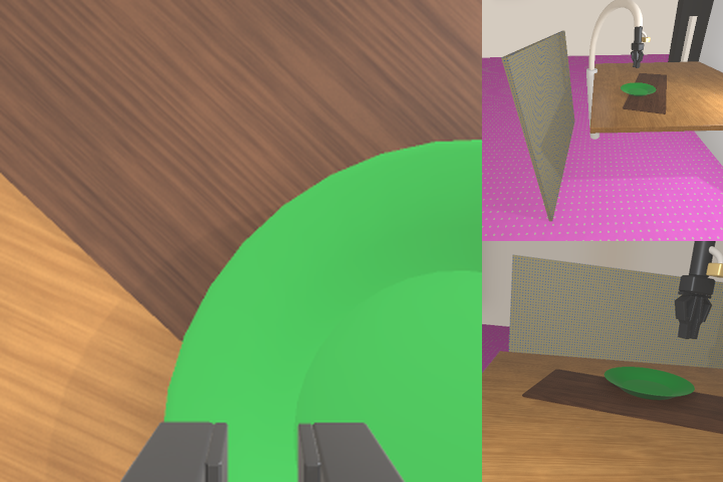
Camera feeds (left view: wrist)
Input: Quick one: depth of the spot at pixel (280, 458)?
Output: 25.2 cm
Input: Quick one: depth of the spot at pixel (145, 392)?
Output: 26.0 cm
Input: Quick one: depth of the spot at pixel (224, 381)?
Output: 24.1 cm
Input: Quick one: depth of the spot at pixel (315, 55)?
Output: 25.3 cm
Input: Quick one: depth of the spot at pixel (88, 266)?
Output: 25.9 cm
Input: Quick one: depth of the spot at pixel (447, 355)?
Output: 25.2 cm
